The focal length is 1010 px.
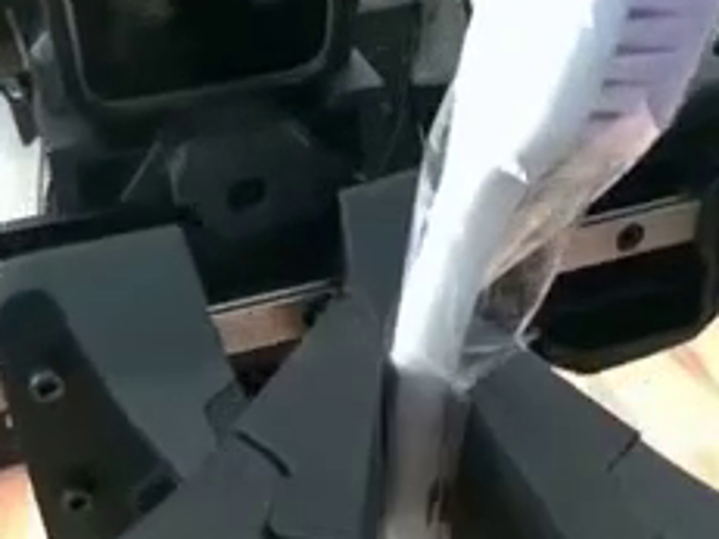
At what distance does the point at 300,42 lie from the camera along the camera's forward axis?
0.167 meters

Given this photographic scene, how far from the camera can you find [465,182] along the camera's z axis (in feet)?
0.260

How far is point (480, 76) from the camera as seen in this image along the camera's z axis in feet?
0.254

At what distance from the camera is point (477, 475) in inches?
3.23

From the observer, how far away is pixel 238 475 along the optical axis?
0.226 feet

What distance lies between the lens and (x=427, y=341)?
8.6cm

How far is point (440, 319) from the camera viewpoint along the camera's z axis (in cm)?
8.5

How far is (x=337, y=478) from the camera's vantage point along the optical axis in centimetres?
7.0

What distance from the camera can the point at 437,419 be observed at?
3.43 inches

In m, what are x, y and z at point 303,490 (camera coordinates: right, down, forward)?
(-0.004, 0.014, 0.068)

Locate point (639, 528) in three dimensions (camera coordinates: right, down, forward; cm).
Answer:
(1.7, 1.6, 6.4)

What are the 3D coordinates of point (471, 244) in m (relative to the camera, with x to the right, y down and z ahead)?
(0.009, -0.002, 0.081)
